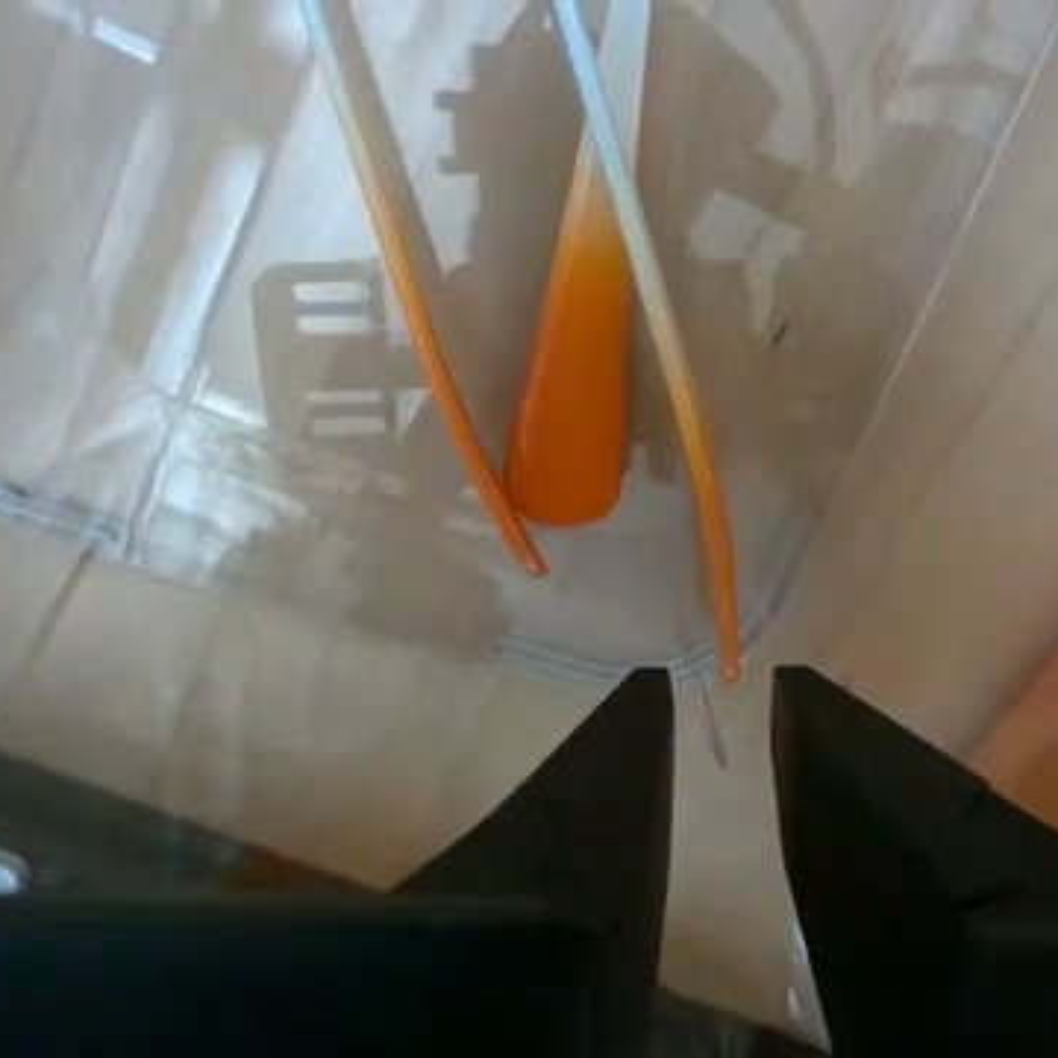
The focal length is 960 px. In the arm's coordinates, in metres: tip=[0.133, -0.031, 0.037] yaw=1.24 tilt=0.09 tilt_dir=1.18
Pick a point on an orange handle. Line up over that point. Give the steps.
Orange handle: pixel (565, 471)
Spot straight below the gripper: (663, 548)
Offset right in the picture ~ -0.015 m
Offset up in the picture ~ 0.016 m
Picture right, in the arm's axes = (cos(yaw), sin(yaw)) = (cos(1.24), sin(1.24)) = (0.325, 0.946)
Picture up, in the arm's axes = (-sin(yaw), cos(yaw)) = (-0.946, 0.325)
Move = offset right * picture right + offset up * picture up = -0.015 * (0.325, 0.946) + 0.016 * (-0.946, 0.325) = (-0.020, -0.009) m
Goal = tip + move = (0.133, -0.031) + (-0.020, -0.009) = (0.113, -0.040) m
Length of the move = sqrt((-0.020)**2 + (-0.009)**2) = 0.022 m
Lined up already (within 0.02 m)? 0.022 >= 0.02, so no
